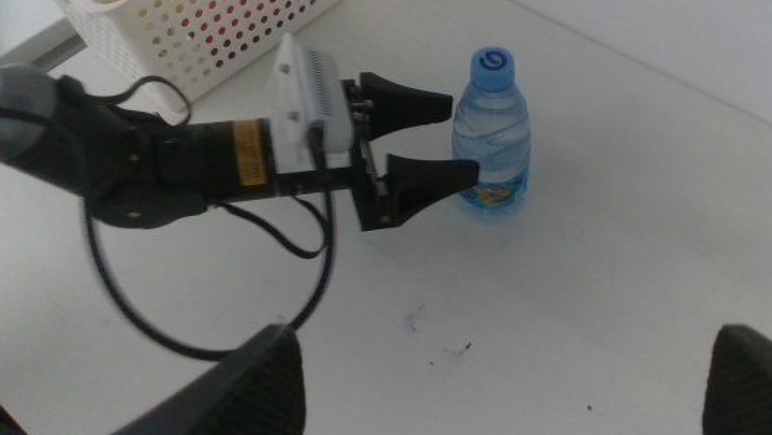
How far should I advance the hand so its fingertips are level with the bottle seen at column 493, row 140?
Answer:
Only counting the approach direction, the bottle seen at column 493, row 140 is forward of the fingertip plane by 15.0 inches.
